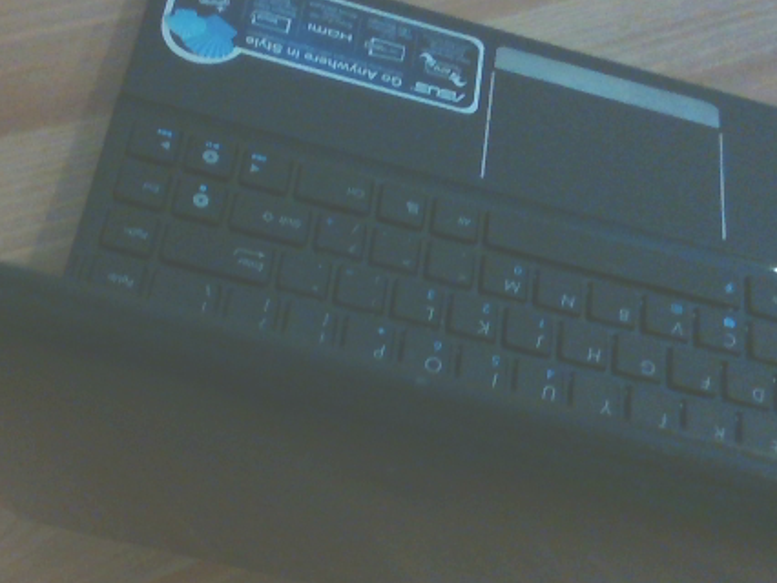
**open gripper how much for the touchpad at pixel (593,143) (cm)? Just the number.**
8.2

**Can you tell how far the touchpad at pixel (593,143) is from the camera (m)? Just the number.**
0.371

